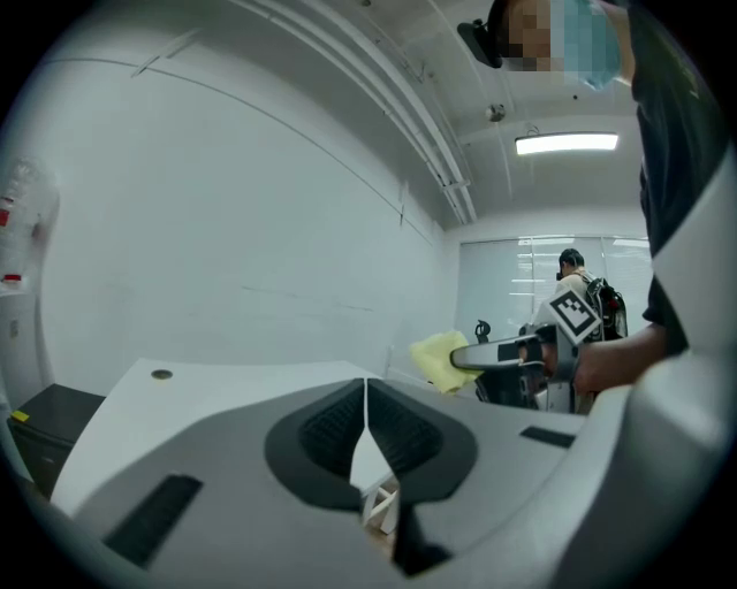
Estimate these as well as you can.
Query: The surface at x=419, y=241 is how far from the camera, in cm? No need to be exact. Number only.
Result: 212
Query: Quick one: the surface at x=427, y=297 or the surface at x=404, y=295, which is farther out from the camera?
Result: surface at x=427, y=297
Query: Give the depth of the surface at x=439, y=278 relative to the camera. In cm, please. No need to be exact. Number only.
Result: 257
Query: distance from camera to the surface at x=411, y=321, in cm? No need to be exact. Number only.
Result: 196
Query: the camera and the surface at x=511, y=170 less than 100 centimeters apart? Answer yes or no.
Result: no
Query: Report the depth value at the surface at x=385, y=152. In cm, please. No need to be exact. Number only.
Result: 163
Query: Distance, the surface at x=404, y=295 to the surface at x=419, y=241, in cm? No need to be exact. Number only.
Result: 79
